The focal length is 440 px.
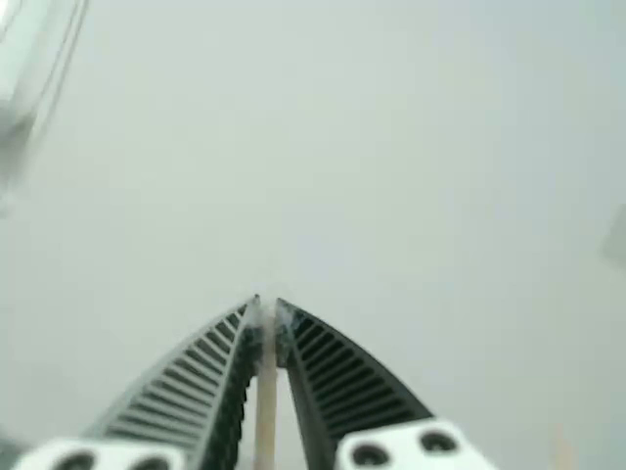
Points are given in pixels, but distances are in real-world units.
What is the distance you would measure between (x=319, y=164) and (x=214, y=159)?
76 mm

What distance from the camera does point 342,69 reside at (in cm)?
31.2

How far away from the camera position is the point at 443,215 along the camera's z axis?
0.33m

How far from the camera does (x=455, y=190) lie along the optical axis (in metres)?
0.33

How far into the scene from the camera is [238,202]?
330mm

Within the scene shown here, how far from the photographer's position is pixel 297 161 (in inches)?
12.81

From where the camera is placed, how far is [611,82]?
30.9cm

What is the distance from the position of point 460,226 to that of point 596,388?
0.18 m

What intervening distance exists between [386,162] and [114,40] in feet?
0.67

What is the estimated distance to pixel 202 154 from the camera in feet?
1.05

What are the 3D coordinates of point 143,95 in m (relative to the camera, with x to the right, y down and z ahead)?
(-0.111, -0.093, 0.307)

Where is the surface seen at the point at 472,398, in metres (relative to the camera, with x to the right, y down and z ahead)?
(0.139, 0.137, 0.368)

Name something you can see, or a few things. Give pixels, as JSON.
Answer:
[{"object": "chopstick", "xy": [265, 391]}]

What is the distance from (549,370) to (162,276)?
31.5 centimetres

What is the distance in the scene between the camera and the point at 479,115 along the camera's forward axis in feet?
1.04
